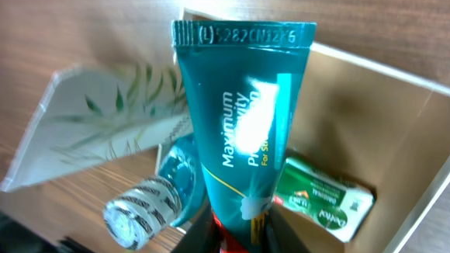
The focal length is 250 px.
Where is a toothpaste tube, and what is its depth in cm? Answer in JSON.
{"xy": [242, 58], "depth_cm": 5.6}
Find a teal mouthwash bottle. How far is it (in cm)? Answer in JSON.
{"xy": [160, 202], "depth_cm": 14.6}
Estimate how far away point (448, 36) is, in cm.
19.4
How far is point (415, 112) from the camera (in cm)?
21.6
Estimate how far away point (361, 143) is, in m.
0.240
